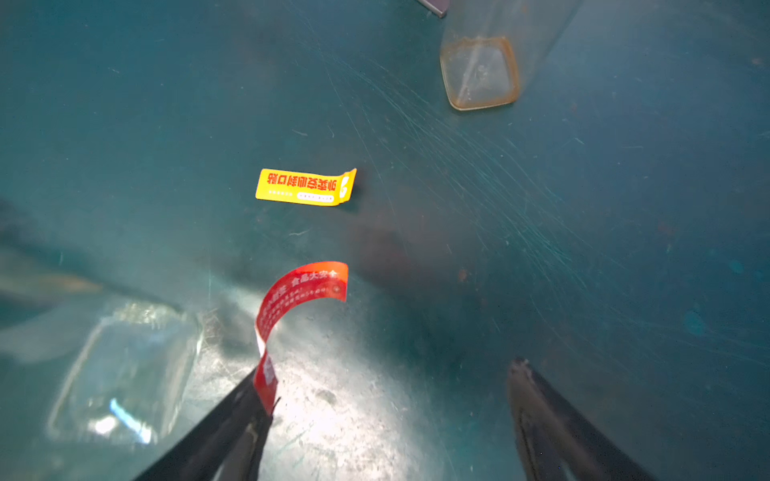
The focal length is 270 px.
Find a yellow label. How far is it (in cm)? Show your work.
Location: (306, 188)
Edge pixels: (306, 173), (306, 204)
Apparent size = 204 − 173 = 31 px
Actual size ≈ 2.1 cm
Depth = focal length × actual size ÷ apparent size = 270 × 2.1 ÷ 31 = 18.3 cm
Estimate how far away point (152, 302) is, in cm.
18.2
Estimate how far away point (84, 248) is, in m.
0.191
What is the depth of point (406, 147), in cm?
19.8
